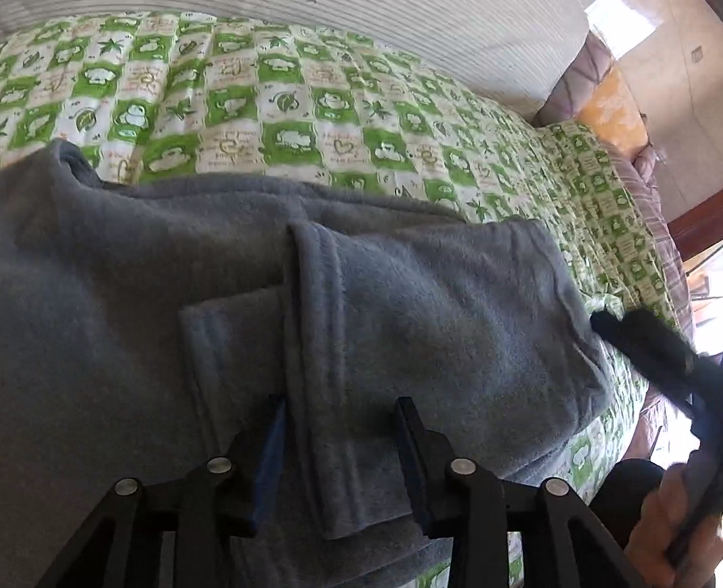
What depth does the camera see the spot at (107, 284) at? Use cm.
9.5 cm

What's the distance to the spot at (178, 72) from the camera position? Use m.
0.186 m

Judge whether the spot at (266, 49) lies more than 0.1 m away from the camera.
yes

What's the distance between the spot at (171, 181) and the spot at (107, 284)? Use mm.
57 mm

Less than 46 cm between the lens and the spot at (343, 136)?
yes

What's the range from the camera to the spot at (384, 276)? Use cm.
12.5 cm

